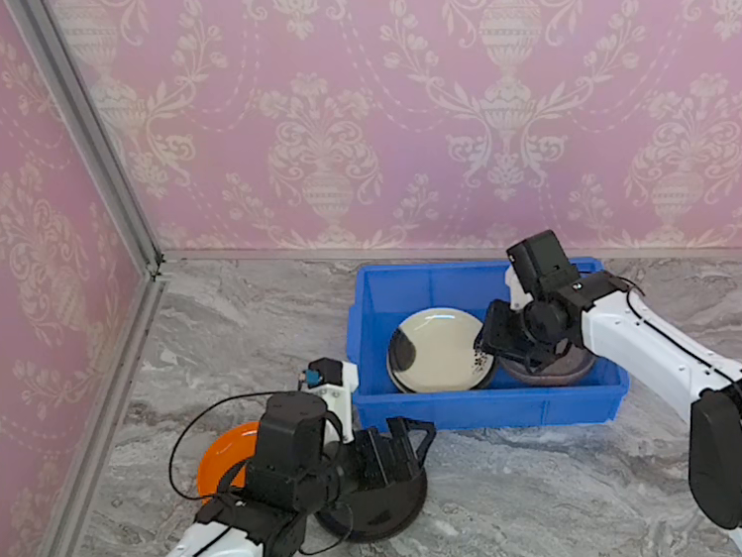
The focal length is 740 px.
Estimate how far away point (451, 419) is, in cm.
103.1
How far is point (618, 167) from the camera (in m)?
1.14
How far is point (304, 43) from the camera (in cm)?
97.9
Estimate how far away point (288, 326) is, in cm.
114.7
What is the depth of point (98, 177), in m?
1.11
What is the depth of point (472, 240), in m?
1.25
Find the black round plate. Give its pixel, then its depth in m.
(361, 517), 0.919 m
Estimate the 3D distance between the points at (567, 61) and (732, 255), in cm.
47.6
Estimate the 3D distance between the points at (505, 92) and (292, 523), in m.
0.67
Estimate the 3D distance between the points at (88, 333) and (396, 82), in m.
0.59
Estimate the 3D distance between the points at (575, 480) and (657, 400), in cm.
17.9
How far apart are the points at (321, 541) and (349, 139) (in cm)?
57.7
